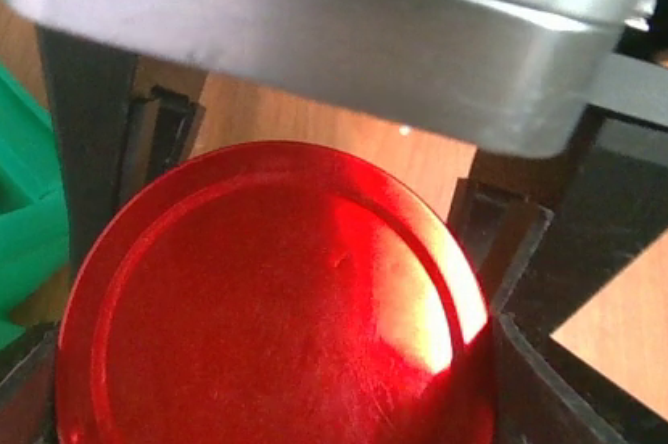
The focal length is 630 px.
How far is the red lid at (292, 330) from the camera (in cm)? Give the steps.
Actual size ≈ 6.0 cm
Endpoints: (61, 330), (480, 330)
Size in pixels = 480 − 61 = 419 px
Depth = focal length × actual size ÷ size in pixels = 630 × 6.0 ÷ 419 = 9.0 cm
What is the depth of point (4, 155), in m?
0.17
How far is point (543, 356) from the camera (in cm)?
7.8
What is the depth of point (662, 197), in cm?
9.2
